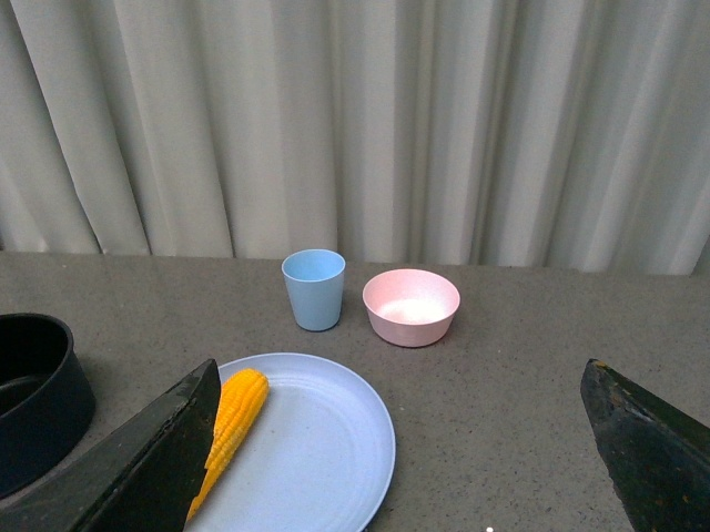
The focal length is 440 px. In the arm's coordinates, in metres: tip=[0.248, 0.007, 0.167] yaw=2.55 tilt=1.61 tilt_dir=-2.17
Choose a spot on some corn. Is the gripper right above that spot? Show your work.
Corn: at (227, 426)
Going straight down, the gripper lands: below the image
Offset right in the image: about -0.124 m
Offset up in the image: about 0.196 m
Image right, in the arm's axes = (cos(yaw), sin(yaw)) = (cos(2.55), sin(2.55)) = (-0.830, 0.558)
Image up, in the arm's axes = (-sin(yaw), cos(yaw)) = (-0.558, -0.830)
Move = offset right * image right + offset up * image up = -0.124 * (-0.830, 0.558) + 0.196 * (-0.558, -0.830) = (-0.006, -0.232) m
New position = tip + move = (0.248, 0.007) + (-0.006, -0.232) = (0.242, -0.225) m
Distance to move = sqrt((-0.006)^2 + (-0.232)^2) = 0.232 m
Lined up (within 0.02 m)? 0.232 >= 0.02, so no
